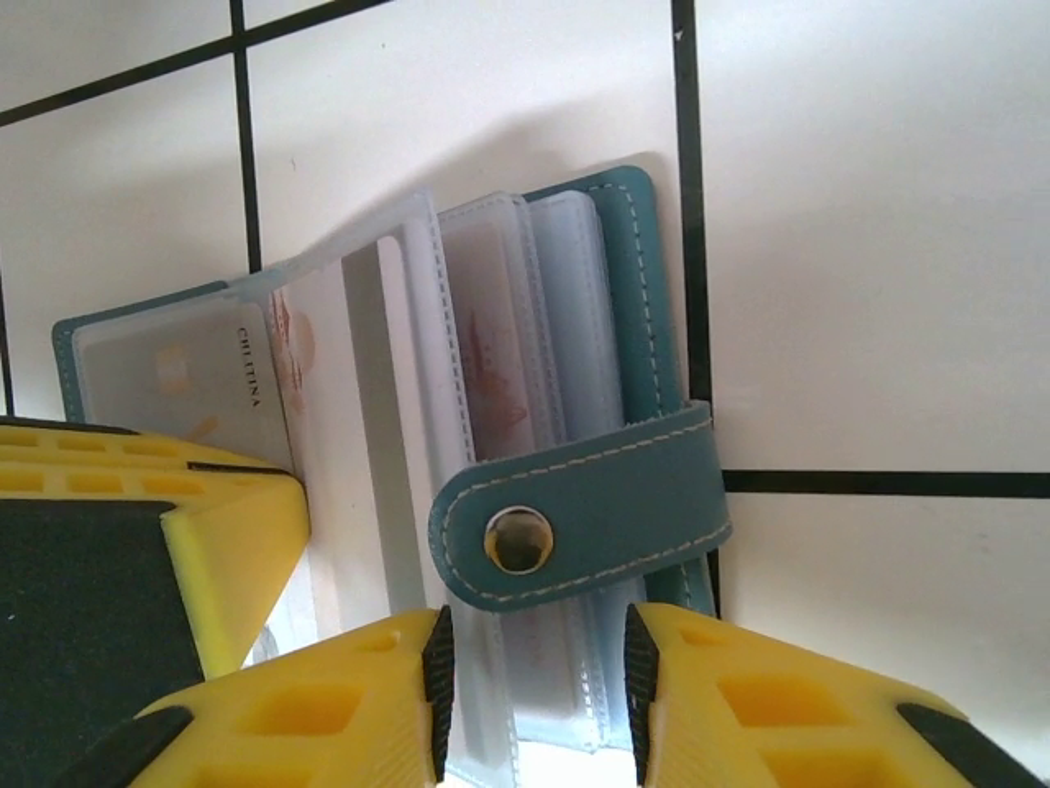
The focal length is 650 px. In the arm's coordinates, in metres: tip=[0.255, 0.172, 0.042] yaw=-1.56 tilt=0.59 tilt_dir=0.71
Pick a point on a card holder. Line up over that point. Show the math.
Card holder: at (648, 296)
Going straight down, the gripper lands at: (577, 603)
Gap right in the picture ≈ 0.011 m
Gap up in the picture ≈ 0.052 m
Picture right, in the arm's axes = (cos(yaw), sin(yaw)) = (cos(-1.56), sin(-1.56)) = (0.011, -1.000)
Picture up, in the arm's axes = (-sin(yaw), cos(yaw)) = (1.000, 0.011)
Move = gap right · picture right + gap up · picture up = 0.011 · (0.011, -1.000) + 0.052 · (1.000, 0.011) = (0.052, -0.010) m
Target = tip + move = (0.255, 0.172) + (0.052, -0.010) = (0.307, 0.162) m
Length of the move = √(0.052² + (-0.010)²) = 0.053 m
Lined up before moving (within 0.02 m)? 0.053 ≥ 0.02, so no
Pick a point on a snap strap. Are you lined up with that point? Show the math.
Snap strap: at (583, 519)
Going straight down, the gripper lands at: (577, 603)
Gap right in the picture ≈ 0.004 m
Gap up in the picture ≈ 0.017 m
Picture right, in the arm's axes = (cos(yaw), sin(yaw)) = (cos(-1.56), sin(-1.56)) = (0.011, -1.000)
Picture up, in the arm's axes = (-sin(yaw), cos(yaw)) = (1.000, 0.011)
Move = gap right · picture right + gap up · picture up = 0.004 · (0.011, -1.000) + 0.017 · (1.000, 0.011) = (0.017, -0.004) m
Target = tip + move = (0.255, 0.172) + (0.017, -0.004) = (0.272, 0.168) m
Length of the move = √(0.017² + (-0.004)²) = 0.017 m
Lined up (within 0.02 m)? 0.017 < 0.02, so yes
